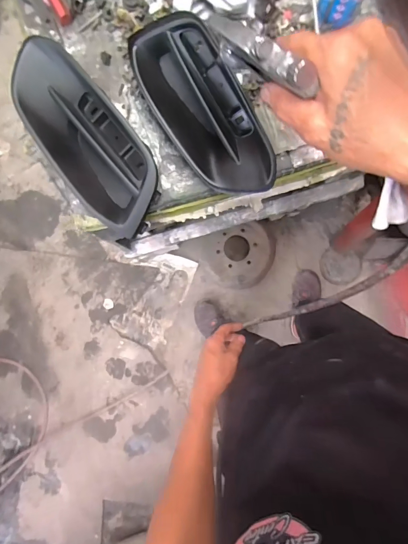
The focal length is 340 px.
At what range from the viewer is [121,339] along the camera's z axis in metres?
1.357

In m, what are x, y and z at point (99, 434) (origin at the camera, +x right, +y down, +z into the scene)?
(-0.427, 0.660, 1.378)

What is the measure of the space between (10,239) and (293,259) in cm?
111.8

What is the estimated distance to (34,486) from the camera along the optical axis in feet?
4.564

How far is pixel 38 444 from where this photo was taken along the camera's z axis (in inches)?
54.62

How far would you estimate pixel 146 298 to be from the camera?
135.4 cm

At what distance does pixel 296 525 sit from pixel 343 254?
1161 mm

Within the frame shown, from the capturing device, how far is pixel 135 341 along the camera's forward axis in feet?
4.457

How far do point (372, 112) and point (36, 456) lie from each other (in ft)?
5.407

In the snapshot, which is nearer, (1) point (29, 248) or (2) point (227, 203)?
(2) point (227, 203)

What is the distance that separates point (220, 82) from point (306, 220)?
0.824m

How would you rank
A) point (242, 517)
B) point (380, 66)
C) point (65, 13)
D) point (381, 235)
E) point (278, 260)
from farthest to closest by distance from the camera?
point (278, 260) → point (381, 235) → point (65, 13) → point (242, 517) → point (380, 66)

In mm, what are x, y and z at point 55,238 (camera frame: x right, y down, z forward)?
(-600, -136, 1364)

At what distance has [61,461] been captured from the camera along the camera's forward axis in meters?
1.388

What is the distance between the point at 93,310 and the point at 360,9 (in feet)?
3.960

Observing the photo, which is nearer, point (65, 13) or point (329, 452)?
point (329, 452)

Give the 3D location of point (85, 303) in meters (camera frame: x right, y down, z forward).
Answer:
(-0.475, 0.128, 1.352)

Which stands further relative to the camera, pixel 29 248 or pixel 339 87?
pixel 29 248

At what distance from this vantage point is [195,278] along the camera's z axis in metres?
1.313

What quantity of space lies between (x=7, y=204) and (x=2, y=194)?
48mm

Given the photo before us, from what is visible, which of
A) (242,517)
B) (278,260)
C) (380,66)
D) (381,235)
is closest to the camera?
(380,66)

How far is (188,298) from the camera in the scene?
1342mm

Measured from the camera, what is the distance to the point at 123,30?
0.564 m
